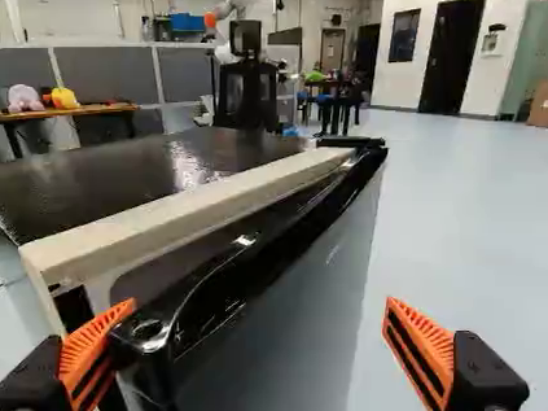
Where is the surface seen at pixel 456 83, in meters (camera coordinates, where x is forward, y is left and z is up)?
(6.430, -3.532, 2.333)

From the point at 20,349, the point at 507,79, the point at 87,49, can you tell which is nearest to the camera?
the point at 20,349

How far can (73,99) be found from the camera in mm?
2325

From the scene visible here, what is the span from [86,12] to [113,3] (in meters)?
0.54

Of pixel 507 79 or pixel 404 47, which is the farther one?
pixel 404 47

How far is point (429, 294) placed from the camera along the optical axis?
1405mm

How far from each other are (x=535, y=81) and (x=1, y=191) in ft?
24.62

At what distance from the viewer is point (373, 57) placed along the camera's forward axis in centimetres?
776.6

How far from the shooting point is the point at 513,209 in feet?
7.63

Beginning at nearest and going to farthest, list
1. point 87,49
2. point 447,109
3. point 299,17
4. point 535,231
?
1. point 535,231
2. point 87,49
3. point 447,109
4. point 299,17

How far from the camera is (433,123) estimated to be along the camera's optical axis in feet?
19.76

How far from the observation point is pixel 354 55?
26.361ft

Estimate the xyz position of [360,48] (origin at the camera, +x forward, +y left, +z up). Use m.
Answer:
(7.737, -2.010, 3.626)

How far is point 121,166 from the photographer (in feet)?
1.28

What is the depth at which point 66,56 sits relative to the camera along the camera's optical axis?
2.50 m

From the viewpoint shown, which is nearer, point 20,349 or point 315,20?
point 20,349

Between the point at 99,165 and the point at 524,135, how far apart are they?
615.7 centimetres

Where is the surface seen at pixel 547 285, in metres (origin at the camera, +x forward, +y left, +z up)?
(1.472, -1.284, -0.382)

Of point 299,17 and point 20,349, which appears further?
point 299,17

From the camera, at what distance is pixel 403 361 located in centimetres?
15.3

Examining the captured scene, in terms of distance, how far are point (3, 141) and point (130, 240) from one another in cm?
319.9

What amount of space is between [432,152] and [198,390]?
433.3cm

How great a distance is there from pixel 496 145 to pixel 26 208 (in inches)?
204.25
